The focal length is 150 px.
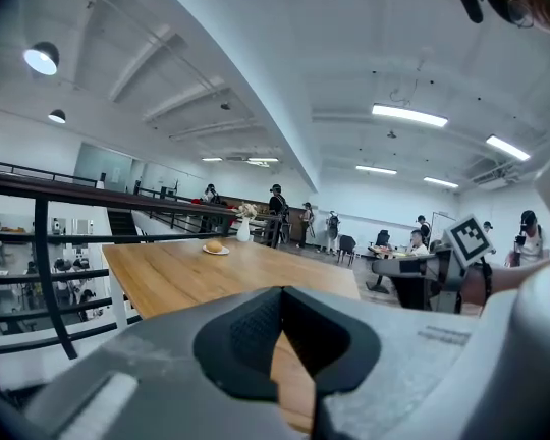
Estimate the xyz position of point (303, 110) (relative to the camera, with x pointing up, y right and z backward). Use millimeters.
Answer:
(1988, 514, -2368)

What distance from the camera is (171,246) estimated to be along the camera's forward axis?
70.7 cm

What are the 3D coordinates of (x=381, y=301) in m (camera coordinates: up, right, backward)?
(-1.303, 1.632, -1.979)

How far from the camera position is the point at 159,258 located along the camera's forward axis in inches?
21.35

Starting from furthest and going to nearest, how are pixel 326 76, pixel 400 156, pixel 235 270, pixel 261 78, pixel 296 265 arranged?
pixel 400 156 → pixel 326 76 → pixel 261 78 → pixel 296 265 → pixel 235 270

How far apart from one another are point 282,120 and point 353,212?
4.073 meters

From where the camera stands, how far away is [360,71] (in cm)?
156.1

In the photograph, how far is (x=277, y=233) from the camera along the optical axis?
258.5 centimetres

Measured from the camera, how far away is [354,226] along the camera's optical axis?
15.702 feet

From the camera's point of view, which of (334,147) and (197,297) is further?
(334,147)

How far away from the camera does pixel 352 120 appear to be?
8.363 ft

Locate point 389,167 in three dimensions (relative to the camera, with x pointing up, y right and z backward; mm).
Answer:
(1572, 3579, -3952)

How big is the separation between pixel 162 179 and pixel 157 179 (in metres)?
0.204

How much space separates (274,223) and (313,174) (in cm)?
217.7

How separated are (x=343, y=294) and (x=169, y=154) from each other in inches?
286.79

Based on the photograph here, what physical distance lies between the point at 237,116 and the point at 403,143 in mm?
4315

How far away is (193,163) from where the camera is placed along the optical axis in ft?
19.016

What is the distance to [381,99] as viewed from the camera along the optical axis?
6.326ft

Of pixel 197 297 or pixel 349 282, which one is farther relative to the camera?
pixel 349 282

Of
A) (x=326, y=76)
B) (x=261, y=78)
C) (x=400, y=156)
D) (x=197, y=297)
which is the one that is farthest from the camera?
(x=400, y=156)

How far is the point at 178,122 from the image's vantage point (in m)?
4.110

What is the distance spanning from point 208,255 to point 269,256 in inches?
14.96

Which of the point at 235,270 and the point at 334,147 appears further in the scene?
the point at 334,147
